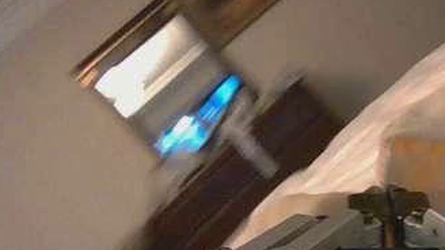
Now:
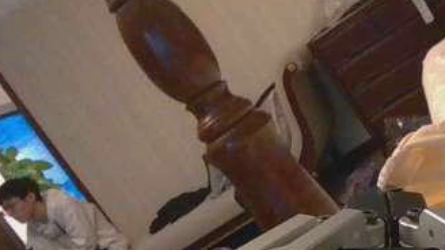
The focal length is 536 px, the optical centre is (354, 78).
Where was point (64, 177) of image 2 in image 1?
out of view
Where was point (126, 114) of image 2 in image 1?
out of view
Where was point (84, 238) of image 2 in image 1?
out of view
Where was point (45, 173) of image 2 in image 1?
out of view
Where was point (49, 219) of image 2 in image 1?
out of view
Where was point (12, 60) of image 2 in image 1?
out of view
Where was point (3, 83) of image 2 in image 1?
out of view
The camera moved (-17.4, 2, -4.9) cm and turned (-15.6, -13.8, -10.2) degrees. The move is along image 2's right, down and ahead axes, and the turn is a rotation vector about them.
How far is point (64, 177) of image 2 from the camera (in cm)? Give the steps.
In image 1: out of view, so can't triangulate
Depth ~ 416.5 cm
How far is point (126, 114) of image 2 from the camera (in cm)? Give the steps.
In image 1: out of view, so can't triangulate
Depth ~ 397.2 cm
